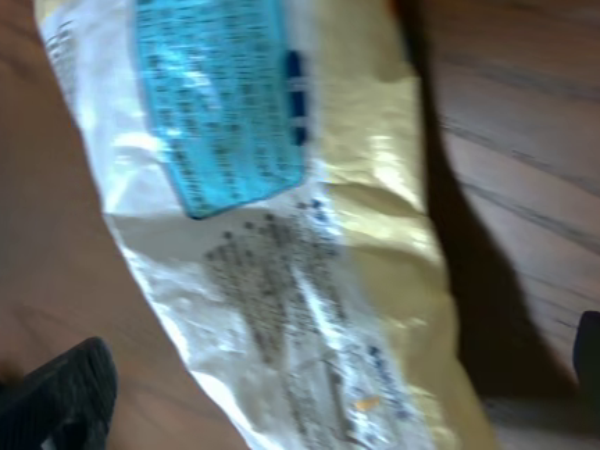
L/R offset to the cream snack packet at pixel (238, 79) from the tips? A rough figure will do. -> 22 mm left
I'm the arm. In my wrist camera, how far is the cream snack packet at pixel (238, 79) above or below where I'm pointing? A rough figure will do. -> 53 mm up
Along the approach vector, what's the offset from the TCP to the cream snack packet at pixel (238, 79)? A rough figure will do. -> 35 mm
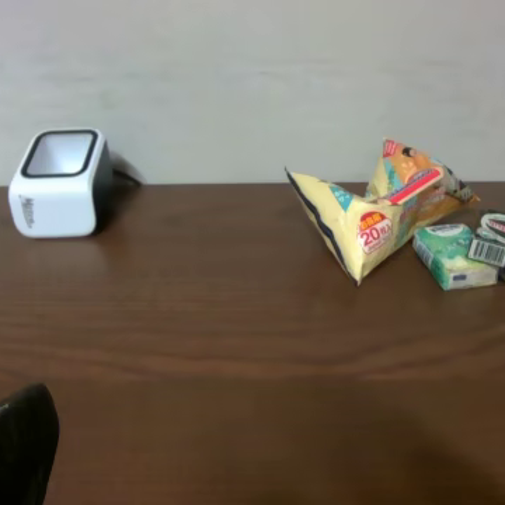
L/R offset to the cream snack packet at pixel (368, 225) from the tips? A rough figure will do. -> 80 mm right
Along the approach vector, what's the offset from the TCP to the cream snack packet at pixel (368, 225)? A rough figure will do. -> 315 mm
